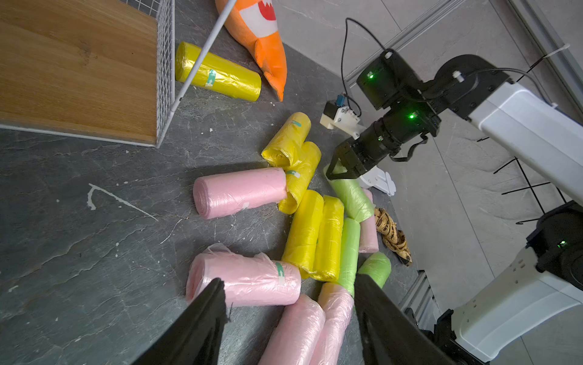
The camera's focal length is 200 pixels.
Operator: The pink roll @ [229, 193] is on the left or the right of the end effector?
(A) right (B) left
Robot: (B)
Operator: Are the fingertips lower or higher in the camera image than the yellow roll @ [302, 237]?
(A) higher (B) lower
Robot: (B)
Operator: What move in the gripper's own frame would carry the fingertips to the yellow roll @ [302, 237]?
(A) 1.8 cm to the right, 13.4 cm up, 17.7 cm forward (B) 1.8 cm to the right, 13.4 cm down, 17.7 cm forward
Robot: (B)
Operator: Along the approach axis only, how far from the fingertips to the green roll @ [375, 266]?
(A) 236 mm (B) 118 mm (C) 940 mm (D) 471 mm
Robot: (A)
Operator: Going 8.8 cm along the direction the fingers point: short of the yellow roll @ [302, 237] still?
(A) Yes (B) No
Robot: (A)
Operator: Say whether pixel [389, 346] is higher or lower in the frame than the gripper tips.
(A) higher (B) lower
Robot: (B)
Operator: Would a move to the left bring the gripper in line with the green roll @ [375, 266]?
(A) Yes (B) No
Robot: (B)
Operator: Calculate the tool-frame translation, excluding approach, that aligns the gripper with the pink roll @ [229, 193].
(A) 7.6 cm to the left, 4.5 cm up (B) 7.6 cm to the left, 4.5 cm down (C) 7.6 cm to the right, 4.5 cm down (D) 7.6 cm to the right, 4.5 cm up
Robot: (B)
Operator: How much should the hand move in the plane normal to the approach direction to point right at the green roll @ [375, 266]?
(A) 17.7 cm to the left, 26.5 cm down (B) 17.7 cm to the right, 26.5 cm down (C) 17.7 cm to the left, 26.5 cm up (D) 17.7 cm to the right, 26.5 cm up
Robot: (B)
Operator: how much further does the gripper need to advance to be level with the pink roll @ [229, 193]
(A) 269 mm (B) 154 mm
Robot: (B)
